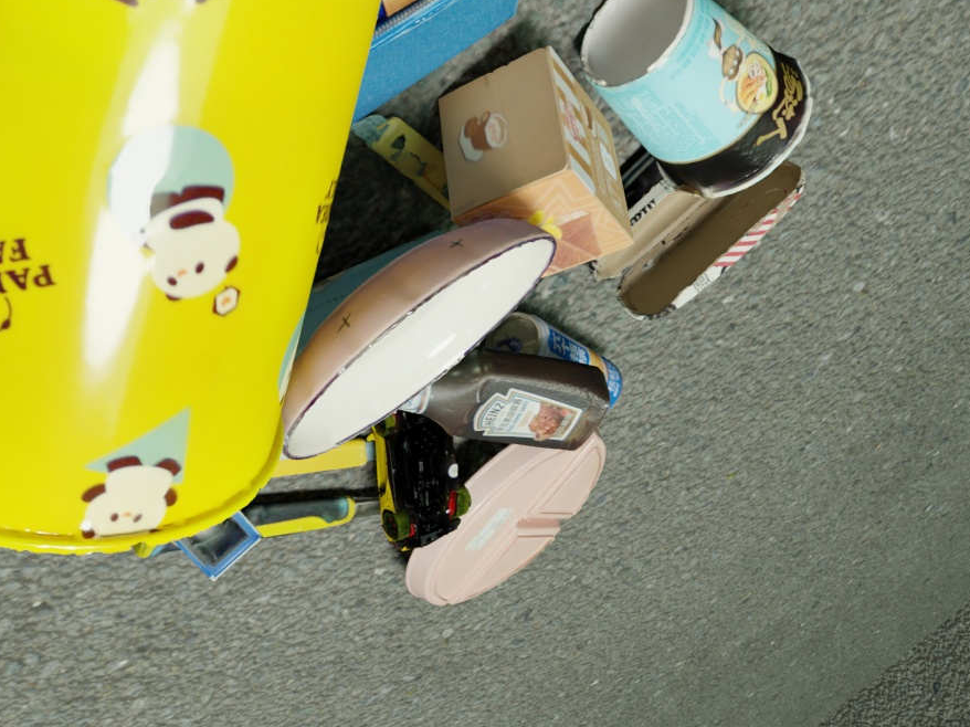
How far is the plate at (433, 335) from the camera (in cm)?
57.1
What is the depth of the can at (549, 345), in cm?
81.2
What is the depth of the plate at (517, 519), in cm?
92.1
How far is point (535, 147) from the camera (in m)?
0.576
